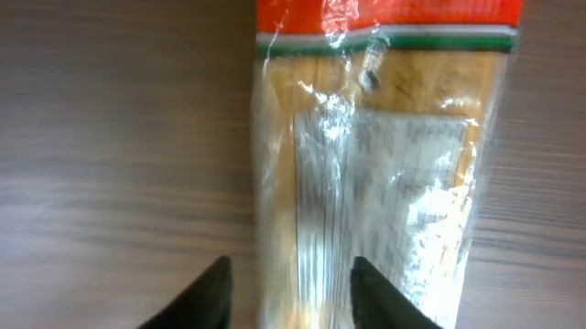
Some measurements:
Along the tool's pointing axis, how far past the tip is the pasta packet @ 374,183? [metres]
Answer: 0.039 metres.
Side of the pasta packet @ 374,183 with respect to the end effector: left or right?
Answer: Right.
